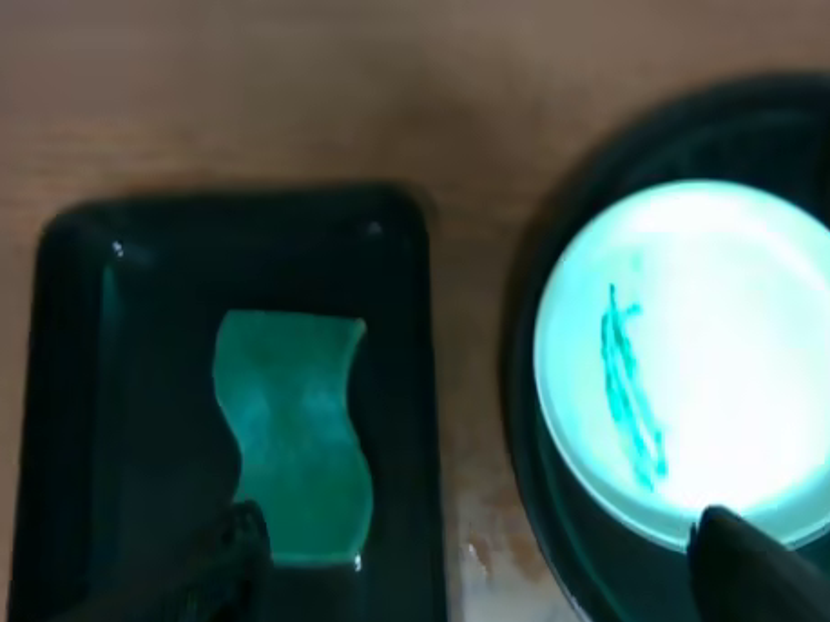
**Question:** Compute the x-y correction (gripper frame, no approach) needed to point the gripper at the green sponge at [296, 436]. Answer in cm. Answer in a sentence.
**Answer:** To line the gripper up with the green sponge at [296, 436] in its own frame, it should move 8.6 cm left and 9.6 cm down.

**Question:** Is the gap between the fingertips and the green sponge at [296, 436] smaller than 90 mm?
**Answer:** Nope.

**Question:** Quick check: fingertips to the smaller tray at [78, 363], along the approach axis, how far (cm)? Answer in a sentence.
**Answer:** Moving straight along its axis, the tool tip reaches the level of the smaller tray at [78, 363] after 18.7 cm.

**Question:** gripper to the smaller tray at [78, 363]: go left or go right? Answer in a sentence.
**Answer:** The lateral correction needed for the smaller tray at [78, 363] is to the left.

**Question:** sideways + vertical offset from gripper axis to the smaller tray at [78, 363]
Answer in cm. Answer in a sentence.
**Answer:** The in-plane displacement from the gripper axis to the smaller tray at [78, 363] amounts to 20.4 cm left and 7.5 cm down.

